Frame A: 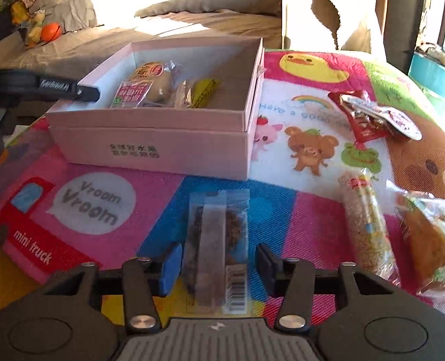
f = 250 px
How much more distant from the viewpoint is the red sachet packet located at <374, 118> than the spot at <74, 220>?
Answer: ~2.5 in.
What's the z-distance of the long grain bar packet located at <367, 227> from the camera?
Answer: ~6.1 in.
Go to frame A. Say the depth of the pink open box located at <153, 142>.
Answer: ~8.0 in.
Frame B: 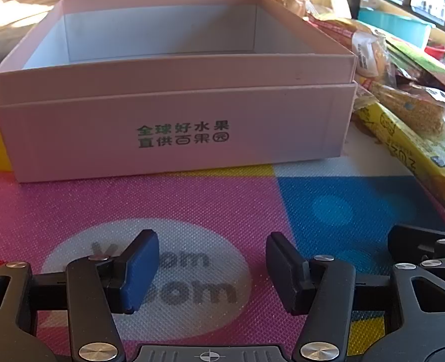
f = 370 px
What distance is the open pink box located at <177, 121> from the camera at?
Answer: ~7.6 in.
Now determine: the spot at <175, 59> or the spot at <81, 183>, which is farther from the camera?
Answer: The spot at <81, 183>.
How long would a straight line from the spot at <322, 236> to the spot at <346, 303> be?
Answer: ~4.2 in.
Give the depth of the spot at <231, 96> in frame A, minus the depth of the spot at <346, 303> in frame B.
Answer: 9.0 in.
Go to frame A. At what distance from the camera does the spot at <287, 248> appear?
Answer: ~6.8 in.
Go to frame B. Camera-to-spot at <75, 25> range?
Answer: ~12.1 in.
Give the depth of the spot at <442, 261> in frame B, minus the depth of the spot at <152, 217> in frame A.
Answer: -3.1 in.
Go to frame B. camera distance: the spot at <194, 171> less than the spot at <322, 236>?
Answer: No.
